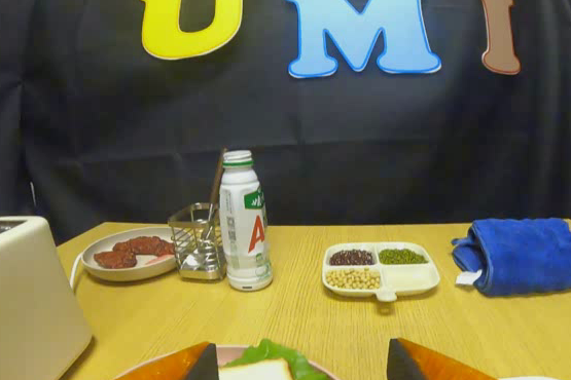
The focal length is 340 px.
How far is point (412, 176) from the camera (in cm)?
73.6
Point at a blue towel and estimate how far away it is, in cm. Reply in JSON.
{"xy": [528, 252], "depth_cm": 37.3}
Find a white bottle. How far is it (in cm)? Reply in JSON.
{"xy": [244, 221], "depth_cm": 41.8}
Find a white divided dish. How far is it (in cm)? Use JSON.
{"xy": [404, 277], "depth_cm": 43.2}
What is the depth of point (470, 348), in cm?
29.4
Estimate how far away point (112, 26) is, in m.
0.69
